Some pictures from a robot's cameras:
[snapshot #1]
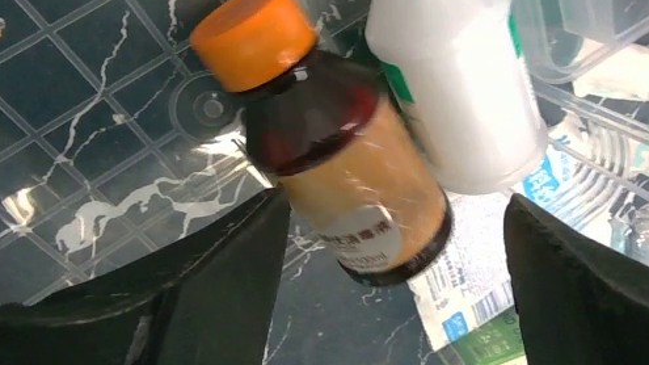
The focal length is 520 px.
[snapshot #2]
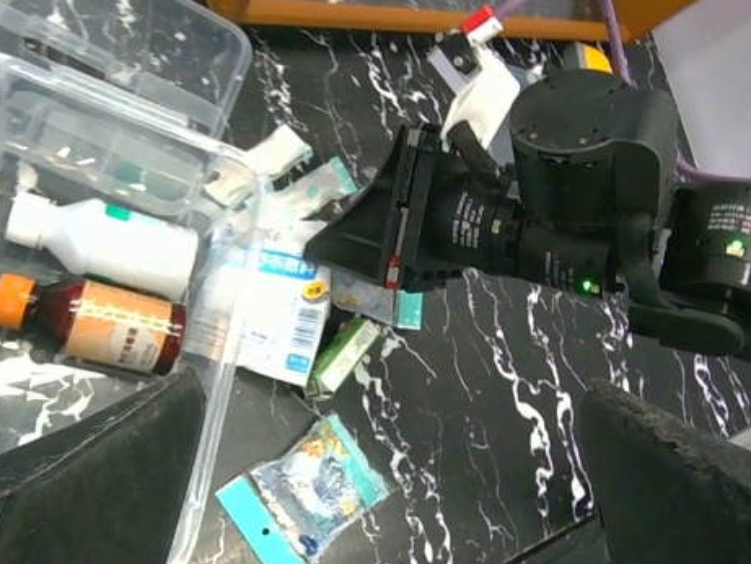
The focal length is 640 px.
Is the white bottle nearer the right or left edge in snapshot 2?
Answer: left
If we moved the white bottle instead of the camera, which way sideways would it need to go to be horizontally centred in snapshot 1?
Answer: left
